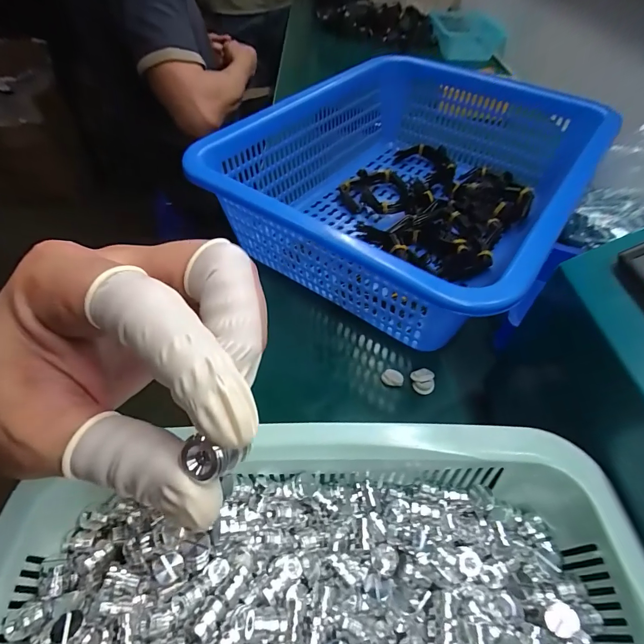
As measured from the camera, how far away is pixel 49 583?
189 mm

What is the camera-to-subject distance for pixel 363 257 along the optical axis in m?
0.299

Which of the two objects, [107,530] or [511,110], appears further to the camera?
[511,110]

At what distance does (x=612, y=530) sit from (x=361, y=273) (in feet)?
0.794

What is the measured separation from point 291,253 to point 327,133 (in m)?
0.264

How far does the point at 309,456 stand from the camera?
0.710 feet

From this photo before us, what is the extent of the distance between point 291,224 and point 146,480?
0.263m

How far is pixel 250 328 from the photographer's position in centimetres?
11.2

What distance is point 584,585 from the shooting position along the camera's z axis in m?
0.201

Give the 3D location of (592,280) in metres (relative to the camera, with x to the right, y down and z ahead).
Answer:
(0.163, -0.025, 0.228)

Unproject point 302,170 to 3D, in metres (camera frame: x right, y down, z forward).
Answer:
(-0.028, -0.217, 0.543)

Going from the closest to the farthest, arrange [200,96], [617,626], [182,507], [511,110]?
[182,507]
[617,626]
[511,110]
[200,96]

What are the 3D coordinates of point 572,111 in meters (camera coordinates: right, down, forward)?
(0.336, -0.282, 0.507)

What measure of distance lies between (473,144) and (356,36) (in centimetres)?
74.3

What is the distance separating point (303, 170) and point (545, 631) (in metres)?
0.532

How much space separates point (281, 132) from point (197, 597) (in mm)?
477

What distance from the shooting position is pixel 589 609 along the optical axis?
19.4cm

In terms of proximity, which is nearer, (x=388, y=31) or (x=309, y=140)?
(x=309, y=140)

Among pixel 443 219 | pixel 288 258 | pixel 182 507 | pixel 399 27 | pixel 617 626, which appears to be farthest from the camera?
pixel 399 27

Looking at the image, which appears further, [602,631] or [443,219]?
[443,219]

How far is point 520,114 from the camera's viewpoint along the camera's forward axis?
1.796ft

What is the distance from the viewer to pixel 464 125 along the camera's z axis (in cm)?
59.7

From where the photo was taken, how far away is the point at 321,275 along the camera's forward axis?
389 mm
